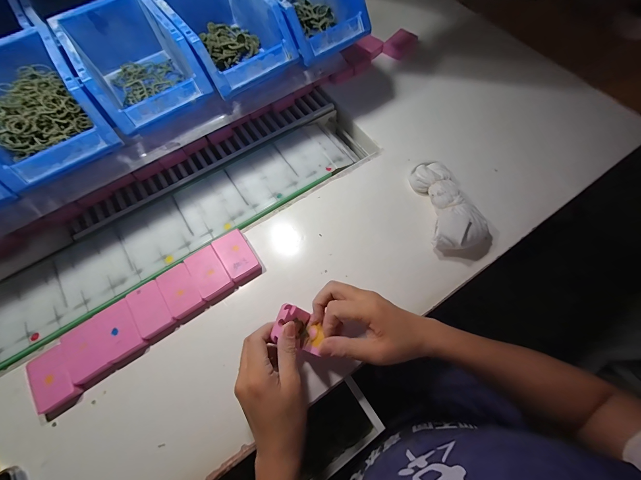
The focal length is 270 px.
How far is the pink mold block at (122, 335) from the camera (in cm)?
36.4
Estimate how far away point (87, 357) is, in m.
0.35
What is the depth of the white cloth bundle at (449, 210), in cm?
42.5
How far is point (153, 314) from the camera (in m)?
0.37
